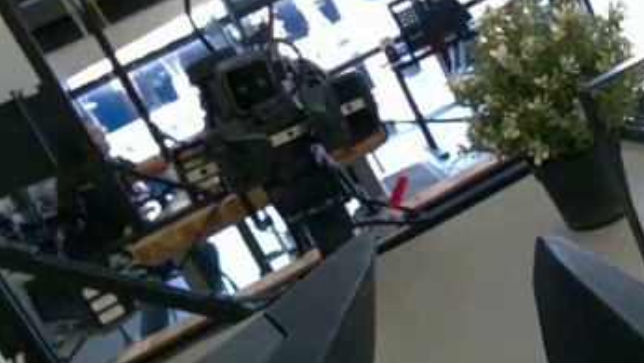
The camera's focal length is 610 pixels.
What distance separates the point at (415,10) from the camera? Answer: 420.1 cm
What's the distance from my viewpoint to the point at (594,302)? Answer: 7.7 cm
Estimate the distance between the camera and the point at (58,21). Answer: 447.6 cm
